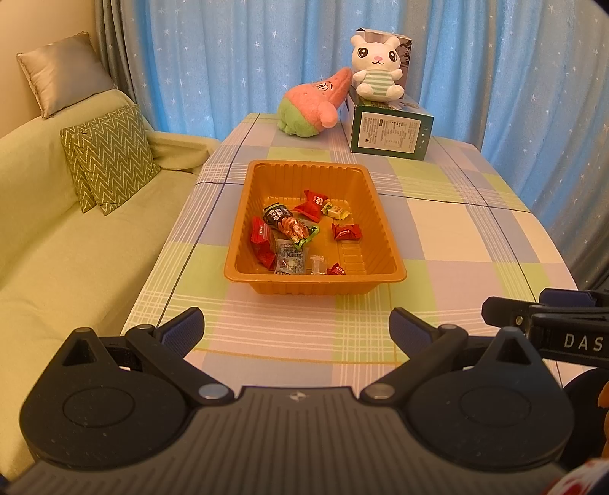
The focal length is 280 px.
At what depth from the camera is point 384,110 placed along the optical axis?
602 mm

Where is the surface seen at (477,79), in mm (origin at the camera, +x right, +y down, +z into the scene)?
(603, -543, 697)

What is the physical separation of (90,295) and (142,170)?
25.16 inches

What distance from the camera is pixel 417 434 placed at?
0.04 m

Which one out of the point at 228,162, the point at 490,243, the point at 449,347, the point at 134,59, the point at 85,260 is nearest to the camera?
the point at 449,347

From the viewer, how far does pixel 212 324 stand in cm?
33.4

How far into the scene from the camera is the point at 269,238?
1.263 ft

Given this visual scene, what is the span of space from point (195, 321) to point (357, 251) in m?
0.35

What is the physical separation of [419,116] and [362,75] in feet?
0.56

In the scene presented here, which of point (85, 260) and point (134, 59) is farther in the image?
point (134, 59)

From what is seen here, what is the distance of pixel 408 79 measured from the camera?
763 millimetres

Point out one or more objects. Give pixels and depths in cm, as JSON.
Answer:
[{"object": "checked counter", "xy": [457, 244], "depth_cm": 45.9}, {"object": "pink plush", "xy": [316, 103], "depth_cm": 66.5}, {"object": "white bunny", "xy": [377, 67], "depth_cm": 56.8}, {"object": "snacks", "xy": [301, 232], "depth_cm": 40.9}, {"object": "sofa", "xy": [57, 236], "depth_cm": 87.0}, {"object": "green box", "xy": [390, 131], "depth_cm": 63.6}]

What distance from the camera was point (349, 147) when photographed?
27.58 inches

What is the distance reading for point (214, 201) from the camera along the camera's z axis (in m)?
0.51

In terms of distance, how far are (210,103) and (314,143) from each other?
75.9 cm

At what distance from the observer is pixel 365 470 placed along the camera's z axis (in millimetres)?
37

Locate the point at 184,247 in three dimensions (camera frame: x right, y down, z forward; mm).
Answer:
(-179, 10, 427)

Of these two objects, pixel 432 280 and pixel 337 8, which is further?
pixel 337 8
